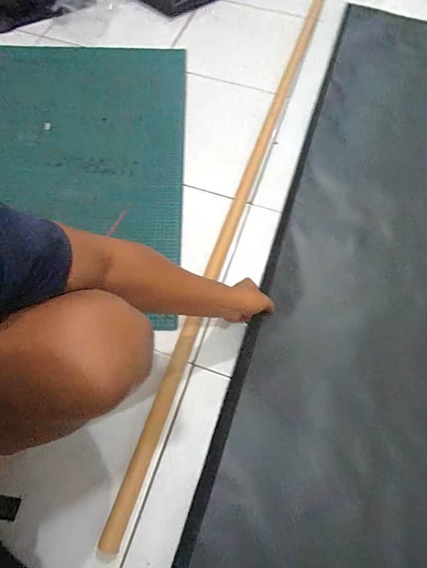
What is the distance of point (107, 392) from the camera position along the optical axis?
241 millimetres

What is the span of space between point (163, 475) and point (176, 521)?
0.07 metres

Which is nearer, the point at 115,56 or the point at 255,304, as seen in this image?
the point at 255,304

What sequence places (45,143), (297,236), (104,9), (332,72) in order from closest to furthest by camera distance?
(297,236), (45,143), (332,72), (104,9)

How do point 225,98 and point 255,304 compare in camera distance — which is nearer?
point 255,304

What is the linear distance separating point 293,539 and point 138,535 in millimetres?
246

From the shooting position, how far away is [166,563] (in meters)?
0.48

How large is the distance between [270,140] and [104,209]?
0.45 m

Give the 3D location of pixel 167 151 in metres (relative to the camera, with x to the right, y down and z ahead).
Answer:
(-0.118, -0.342, 0.811)

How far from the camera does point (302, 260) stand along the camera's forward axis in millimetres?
682

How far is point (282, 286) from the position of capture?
65.7 centimetres

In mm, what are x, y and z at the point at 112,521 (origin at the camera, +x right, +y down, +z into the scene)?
(-160, 375, 495)

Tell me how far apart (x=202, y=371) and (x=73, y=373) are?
396 millimetres

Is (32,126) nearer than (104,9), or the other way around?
(32,126)

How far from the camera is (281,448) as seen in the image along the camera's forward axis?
56.8cm

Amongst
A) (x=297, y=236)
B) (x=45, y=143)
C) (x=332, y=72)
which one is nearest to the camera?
(x=297, y=236)

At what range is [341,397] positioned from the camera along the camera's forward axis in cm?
58.9

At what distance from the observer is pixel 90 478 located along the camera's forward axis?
1.688 feet

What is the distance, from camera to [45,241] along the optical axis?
10.84 inches

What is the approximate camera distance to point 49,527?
479mm

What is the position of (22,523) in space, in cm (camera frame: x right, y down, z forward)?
(-28.9, 36.3, 47.2)

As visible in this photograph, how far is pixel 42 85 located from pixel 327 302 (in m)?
0.96

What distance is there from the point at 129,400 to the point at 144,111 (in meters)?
0.74
